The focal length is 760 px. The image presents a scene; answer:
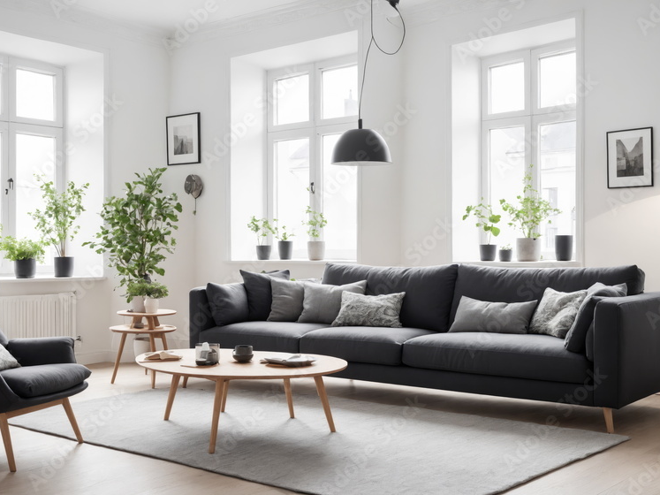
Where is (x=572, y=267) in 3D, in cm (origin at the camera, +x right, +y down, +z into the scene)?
(168, 14, 532)

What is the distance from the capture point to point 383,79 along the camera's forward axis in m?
6.23

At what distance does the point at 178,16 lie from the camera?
6.86 metres

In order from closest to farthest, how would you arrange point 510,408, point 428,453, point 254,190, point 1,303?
point 428,453
point 510,408
point 1,303
point 254,190

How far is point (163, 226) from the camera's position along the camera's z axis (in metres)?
7.05

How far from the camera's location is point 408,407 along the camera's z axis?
466 cm

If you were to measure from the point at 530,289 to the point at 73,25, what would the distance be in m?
4.54

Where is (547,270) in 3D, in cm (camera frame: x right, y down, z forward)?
(140, 15, 493)

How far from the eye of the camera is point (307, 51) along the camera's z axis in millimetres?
6880

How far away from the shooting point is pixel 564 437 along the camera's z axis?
12.6 ft

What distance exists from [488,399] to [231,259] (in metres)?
3.06

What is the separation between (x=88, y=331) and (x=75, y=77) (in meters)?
2.40

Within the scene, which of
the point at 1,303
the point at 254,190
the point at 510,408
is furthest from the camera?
the point at 254,190

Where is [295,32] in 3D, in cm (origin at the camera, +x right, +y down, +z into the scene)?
(-31, -191, 669)

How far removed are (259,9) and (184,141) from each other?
57.7 inches

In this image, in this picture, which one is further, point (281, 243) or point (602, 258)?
point (281, 243)

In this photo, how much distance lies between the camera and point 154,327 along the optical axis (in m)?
5.80

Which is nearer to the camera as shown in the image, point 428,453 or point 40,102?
point 428,453

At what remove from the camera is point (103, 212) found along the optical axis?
6.36m

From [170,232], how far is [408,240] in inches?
79.3

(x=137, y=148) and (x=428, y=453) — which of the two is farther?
(x=137, y=148)

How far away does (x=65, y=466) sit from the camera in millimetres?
3355

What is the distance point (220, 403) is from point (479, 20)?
3.81 meters
